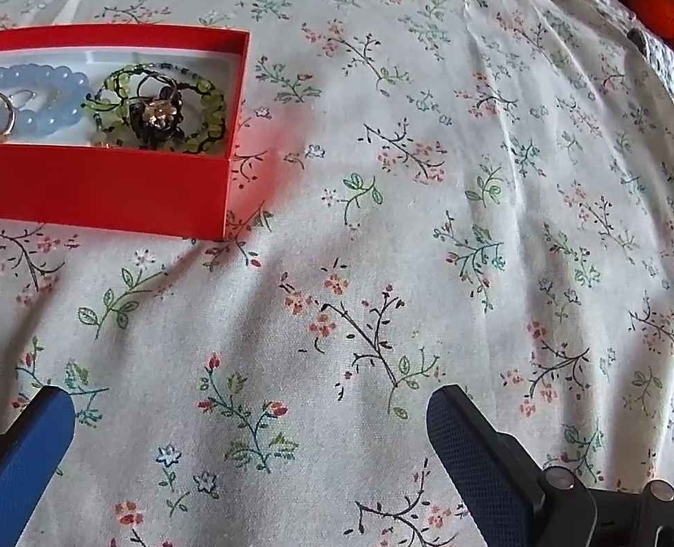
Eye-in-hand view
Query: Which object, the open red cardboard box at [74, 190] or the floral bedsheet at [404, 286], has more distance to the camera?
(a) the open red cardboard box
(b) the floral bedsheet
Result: (b) the floral bedsheet
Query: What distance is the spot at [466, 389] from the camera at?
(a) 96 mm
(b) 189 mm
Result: (b) 189 mm
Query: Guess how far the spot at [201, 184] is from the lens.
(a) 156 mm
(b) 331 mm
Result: (a) 156 mm
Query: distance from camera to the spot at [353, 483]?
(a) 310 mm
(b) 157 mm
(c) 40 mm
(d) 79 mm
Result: (b) 157 mm
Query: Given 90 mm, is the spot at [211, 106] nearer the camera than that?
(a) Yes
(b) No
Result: (b) No
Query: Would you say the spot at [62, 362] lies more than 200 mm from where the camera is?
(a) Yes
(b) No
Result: (b) No
